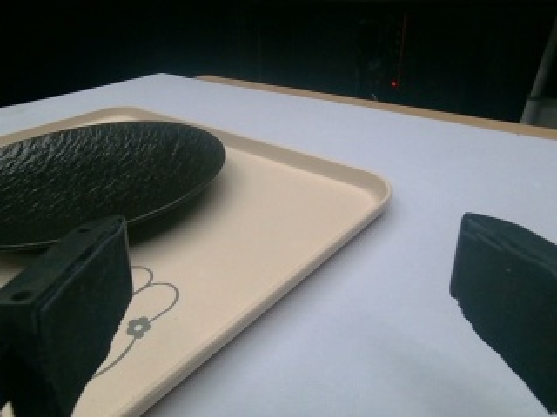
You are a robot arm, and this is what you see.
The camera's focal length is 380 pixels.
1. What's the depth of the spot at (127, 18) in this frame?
Around 106 cm
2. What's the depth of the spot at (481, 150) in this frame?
Around 34 cm
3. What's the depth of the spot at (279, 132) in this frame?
Around 40 cm
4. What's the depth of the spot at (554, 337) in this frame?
Around 7 cm
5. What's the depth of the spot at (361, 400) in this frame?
Around 14 cm
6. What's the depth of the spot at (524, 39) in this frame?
Around 141 cm
